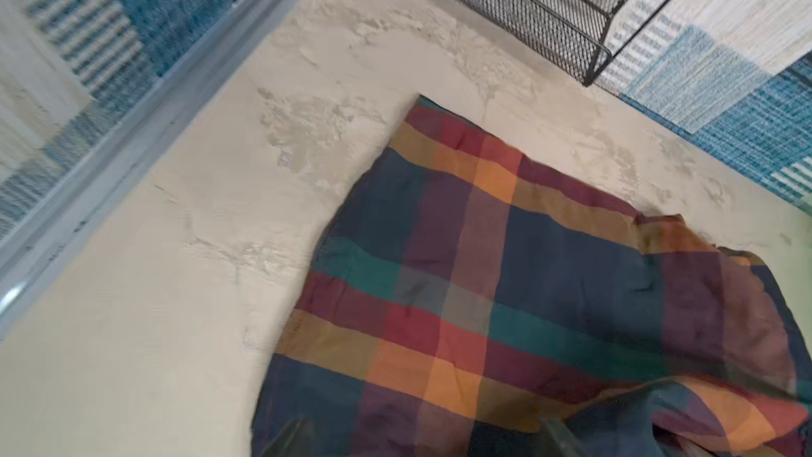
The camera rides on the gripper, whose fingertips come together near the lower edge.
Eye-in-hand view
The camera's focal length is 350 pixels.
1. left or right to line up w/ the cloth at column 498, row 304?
right
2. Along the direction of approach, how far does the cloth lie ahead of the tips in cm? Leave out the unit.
22.2
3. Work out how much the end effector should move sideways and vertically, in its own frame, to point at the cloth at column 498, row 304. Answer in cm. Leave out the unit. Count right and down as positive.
[7.6, 12.3]
